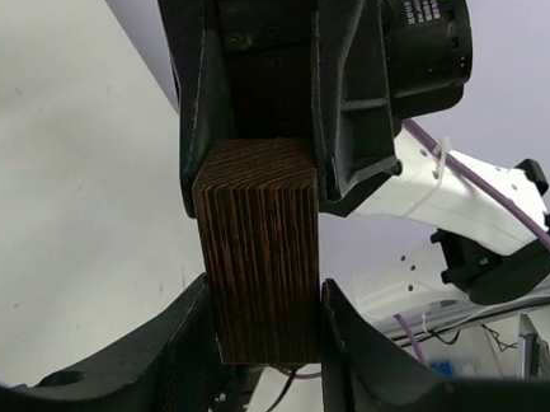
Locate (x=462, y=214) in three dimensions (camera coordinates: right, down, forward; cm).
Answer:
(15.9, 0.7, 41.5)

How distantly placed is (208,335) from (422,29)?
0.668 ft

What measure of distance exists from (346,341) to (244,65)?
13.5cm

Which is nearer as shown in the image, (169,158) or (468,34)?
(468,34)

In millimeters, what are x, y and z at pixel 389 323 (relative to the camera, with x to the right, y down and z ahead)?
(220, 226, 941)

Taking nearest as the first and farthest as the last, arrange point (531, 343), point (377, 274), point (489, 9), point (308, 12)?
point (308, 12) → point (377, 274) → point (489, 9) → point (531, 343)

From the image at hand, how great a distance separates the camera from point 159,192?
703 millimetres

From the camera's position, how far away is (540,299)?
80.1cm

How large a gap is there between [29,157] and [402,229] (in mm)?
601

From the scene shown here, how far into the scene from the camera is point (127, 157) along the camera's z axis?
67.6cm

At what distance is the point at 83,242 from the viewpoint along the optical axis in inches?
21.84

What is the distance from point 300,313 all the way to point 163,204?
58.9cm

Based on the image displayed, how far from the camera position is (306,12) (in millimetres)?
192

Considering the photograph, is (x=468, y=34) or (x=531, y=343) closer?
(x=468, y=34)

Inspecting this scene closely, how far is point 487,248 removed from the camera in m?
0.467

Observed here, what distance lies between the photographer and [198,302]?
118mm

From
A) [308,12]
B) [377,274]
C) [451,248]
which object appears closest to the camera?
[308,12]

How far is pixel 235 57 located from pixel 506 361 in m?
0.872

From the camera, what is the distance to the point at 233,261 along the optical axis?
0.430ft

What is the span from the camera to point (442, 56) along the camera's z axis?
0.261 metres

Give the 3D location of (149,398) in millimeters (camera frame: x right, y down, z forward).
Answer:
(-19, 30, 76)

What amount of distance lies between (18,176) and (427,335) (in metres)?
0.724

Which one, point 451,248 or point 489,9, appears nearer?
point 451,248
